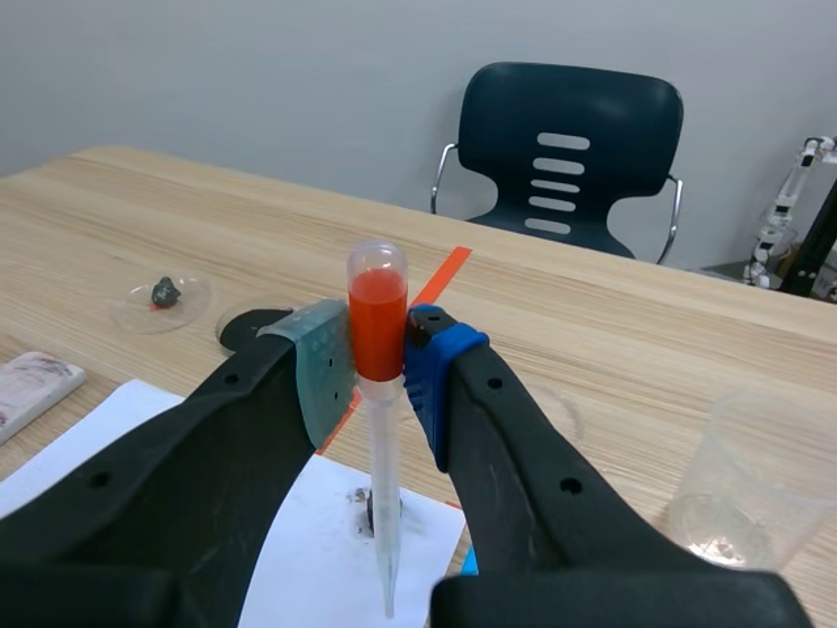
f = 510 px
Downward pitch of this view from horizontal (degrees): 38 deg
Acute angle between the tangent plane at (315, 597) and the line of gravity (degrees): 90 deg
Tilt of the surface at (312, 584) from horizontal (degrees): 0 deg
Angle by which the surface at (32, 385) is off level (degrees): 1 deg
